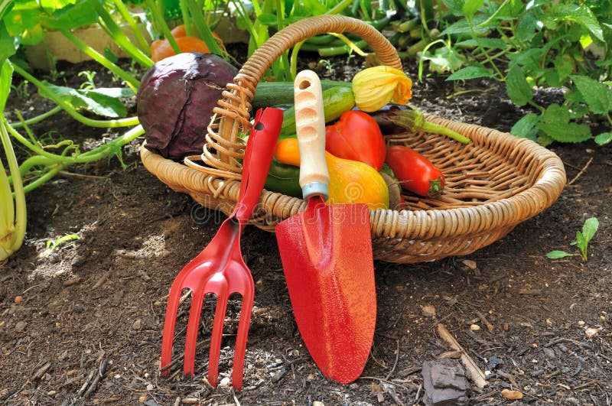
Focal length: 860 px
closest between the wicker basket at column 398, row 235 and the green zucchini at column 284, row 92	wicker basket
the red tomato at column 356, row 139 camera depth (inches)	36
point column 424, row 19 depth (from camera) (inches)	51
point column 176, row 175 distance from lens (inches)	36
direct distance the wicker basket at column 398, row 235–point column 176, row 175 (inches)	10
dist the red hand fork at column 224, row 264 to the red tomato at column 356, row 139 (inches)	9
